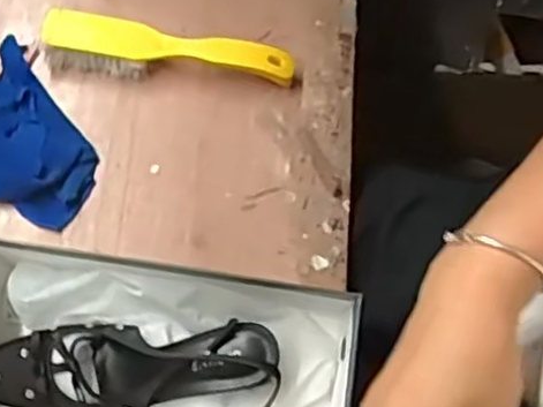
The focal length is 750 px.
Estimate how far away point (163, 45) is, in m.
0.660
